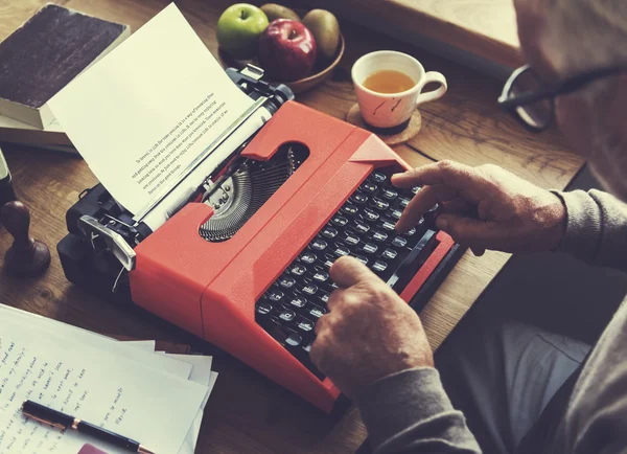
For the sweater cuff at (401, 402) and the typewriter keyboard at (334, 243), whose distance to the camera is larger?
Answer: the typewriter keyboard
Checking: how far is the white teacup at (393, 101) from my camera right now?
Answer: 1.255 meters
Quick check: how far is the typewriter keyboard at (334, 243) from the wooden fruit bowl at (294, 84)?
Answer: 0.261 meters
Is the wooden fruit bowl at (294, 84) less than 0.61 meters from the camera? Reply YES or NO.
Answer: NO
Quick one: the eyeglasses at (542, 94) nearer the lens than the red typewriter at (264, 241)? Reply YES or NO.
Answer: YES
